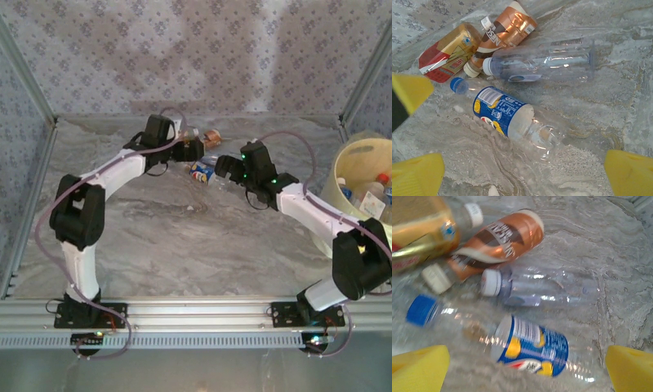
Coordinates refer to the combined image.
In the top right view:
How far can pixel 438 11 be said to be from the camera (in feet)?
1.464

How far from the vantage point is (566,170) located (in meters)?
0.220

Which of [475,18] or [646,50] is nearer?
[646,50]

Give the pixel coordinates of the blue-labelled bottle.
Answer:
(501, 112)

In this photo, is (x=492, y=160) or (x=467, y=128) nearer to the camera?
(x=492, y=160)

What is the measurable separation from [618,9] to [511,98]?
211 millimetres

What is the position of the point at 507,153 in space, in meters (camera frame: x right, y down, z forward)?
(-0.025, 0.090, 0.268)

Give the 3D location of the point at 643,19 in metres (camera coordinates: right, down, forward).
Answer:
(0.169, -0.109, 0.226)

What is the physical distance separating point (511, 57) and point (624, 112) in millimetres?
174

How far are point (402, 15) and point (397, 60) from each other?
0.559ft

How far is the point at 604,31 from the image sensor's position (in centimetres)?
24.7

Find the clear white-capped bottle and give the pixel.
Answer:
(547, 64)

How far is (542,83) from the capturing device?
0.894 ft

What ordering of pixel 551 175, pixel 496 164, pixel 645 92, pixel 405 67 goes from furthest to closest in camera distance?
1. pixel 405 67
2. pixel 496 164
3. pixel 551 175
4. pixel 645 92

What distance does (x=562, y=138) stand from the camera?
23.4 cm

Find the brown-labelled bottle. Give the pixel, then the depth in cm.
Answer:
(511,28), 26.3 cm

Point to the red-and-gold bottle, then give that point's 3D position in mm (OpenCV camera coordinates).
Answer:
(451, 53), at (-140, -87, 319)

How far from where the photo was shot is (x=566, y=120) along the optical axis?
0.782ft

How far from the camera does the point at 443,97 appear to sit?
0.382 m

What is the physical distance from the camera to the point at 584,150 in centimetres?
21.7

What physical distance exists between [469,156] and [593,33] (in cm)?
29.9
